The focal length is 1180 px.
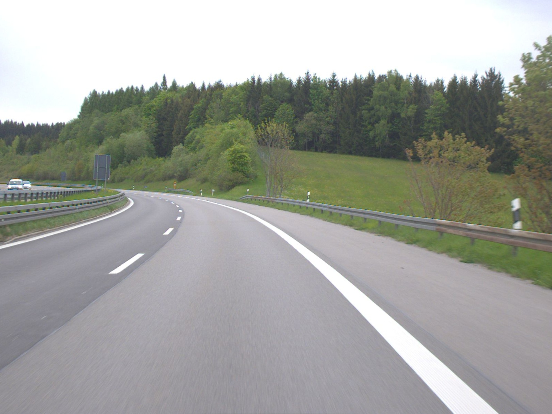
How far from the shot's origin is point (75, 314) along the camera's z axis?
45.5 feet

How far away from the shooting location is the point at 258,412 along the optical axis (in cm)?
796

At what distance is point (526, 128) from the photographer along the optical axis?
43.2 m

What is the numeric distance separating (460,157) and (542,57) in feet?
71.9

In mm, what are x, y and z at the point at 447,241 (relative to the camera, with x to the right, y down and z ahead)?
(4296, 850, 29637)

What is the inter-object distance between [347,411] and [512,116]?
116 ft

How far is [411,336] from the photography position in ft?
39.2

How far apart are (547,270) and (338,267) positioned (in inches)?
158

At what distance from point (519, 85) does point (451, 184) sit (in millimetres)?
20266

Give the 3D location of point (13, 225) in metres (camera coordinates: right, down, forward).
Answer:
(-7.76, 0.55, 34.96)

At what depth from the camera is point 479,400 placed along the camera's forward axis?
8.42 meters

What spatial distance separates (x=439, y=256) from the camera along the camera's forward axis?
25635 millimetres

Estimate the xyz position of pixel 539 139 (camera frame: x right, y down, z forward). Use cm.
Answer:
(885, -226, 3985)

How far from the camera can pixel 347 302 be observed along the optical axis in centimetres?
1548

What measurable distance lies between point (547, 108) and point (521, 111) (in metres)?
2.77

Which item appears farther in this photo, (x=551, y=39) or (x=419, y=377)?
(x=551, y=39)

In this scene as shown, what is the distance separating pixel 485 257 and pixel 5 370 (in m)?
16.0

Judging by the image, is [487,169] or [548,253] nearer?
[548,253]

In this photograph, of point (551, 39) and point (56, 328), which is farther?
point (551, 39)

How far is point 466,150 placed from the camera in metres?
63.0

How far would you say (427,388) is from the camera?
887cm

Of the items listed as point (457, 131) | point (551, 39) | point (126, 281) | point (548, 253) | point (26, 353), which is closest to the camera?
point (26, 353)

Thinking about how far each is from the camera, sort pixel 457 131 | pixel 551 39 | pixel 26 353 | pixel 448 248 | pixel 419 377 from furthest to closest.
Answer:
pixel 457 131, pixel 551 39, pixel 448 248, pixel 26 353, pixel 419 377
